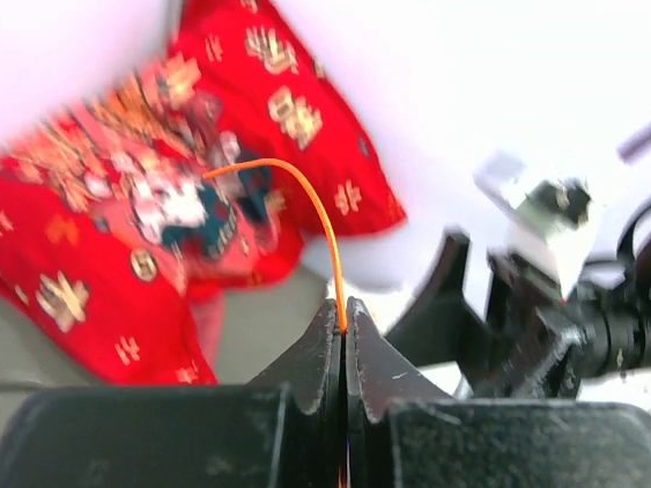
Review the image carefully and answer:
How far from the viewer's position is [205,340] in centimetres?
64.5

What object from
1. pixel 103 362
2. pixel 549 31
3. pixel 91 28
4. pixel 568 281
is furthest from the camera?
pixel 91 28

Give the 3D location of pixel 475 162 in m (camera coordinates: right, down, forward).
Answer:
(0.231, -0.125, 0.688)

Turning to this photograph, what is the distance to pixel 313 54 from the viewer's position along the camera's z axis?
72.2 centimetres

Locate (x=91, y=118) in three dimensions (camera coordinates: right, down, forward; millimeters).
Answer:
(-348, -187, 684)

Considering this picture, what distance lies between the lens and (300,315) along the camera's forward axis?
29.80 inches

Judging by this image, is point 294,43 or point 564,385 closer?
point 564,385

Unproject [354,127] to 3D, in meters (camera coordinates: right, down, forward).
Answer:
(0.046, -0.184, 0.720)

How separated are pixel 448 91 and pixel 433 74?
0.110ft

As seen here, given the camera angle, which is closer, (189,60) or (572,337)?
(572,337)

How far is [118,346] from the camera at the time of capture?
53.7cm

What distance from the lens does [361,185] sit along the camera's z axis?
2.347 ft

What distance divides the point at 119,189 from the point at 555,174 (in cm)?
53.7

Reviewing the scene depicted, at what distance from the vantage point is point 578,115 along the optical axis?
595 mm

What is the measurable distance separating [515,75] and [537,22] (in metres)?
0.07

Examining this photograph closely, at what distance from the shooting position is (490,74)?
62.2cm

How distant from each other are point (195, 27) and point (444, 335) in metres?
0.63

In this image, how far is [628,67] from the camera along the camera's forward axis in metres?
0.55

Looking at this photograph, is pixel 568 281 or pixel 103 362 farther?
pixel 103 362

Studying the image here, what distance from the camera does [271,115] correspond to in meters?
0.66

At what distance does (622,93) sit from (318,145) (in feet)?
1.34

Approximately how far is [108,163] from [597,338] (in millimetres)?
598

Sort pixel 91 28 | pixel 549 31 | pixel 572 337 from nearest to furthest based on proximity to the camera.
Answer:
pixel 572 337, pixel 549 31, pixel 91 28
